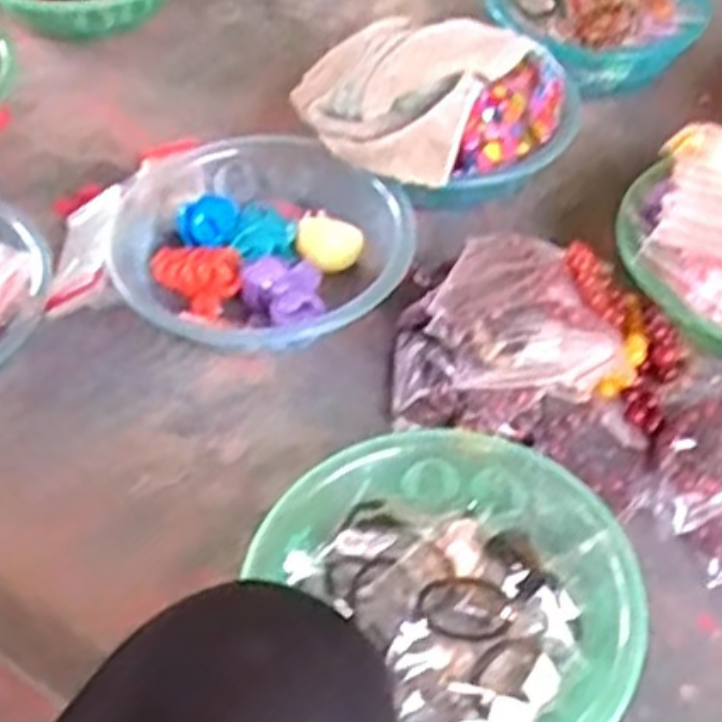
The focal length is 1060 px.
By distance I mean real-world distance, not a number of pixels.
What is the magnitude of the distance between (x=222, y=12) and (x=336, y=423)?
592 mm

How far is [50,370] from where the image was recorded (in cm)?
85.1

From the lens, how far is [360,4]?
1.171 m

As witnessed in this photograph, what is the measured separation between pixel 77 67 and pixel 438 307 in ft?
1.823

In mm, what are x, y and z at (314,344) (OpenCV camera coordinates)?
(-37, -13, 837)

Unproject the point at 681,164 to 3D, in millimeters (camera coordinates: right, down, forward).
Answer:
(246, -151, 799)

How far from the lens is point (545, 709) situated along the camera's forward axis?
627 mm

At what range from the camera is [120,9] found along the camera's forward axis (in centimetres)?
109.6

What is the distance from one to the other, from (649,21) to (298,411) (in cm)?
52.7

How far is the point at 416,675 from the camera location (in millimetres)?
625

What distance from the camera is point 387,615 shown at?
64.8 cm

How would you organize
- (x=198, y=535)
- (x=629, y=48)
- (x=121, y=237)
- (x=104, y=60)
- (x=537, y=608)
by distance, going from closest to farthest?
1. (x=537, y=608)
2. (x=198, y=535)
3. (x=121, y=237)
4. (x=629, y=48)
5. (x=104, y=60)

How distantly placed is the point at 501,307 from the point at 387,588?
217 mm

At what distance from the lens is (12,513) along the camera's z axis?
0.779 m

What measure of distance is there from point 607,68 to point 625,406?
42.2 cm

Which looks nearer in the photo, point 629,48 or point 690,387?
point 690,387

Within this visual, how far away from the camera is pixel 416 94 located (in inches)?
34.58

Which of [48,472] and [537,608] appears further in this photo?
[48,472]

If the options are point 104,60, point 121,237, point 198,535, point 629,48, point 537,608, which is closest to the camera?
point 537,608

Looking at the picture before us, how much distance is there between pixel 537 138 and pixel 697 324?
0.790 ft

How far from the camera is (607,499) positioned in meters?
0.725

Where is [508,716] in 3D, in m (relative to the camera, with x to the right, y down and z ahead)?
(0.083, 0.200, 0.595)

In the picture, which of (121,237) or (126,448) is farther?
(121,237)
